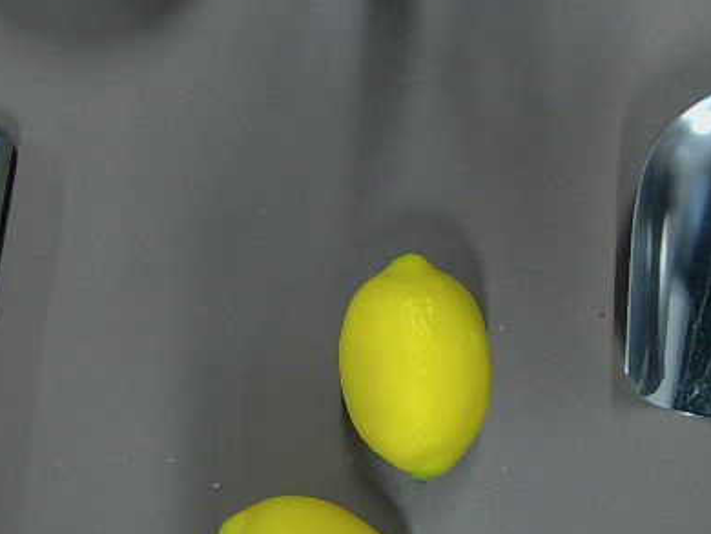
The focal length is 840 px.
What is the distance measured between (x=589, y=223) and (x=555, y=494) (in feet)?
0.409

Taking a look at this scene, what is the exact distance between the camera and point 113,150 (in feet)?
1.349

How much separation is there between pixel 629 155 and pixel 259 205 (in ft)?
0.577

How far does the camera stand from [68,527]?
41.1 cm

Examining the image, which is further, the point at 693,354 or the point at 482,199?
the point at 482,199

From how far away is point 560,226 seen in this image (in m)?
0.394

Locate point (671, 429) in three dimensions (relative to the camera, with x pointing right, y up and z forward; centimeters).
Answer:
(14.3, -7.3, 39.0)

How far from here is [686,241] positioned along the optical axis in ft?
1.187

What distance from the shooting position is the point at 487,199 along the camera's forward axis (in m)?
0.396

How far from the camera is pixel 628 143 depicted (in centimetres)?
39.2

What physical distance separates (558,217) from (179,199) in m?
0.181

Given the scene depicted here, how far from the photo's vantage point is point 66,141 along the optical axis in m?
0.413

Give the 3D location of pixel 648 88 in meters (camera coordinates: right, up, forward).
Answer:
(0.137, 0.084, 0.391)

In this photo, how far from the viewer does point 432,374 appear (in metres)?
0.338

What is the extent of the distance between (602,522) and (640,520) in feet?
0.055

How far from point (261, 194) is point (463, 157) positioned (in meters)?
0.098

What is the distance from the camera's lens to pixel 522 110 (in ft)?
1.297

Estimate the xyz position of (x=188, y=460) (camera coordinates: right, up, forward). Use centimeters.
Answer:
(-7.9, -9.1, 40.7)

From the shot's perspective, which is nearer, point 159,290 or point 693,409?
point 693,409

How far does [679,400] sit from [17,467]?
1.017ft
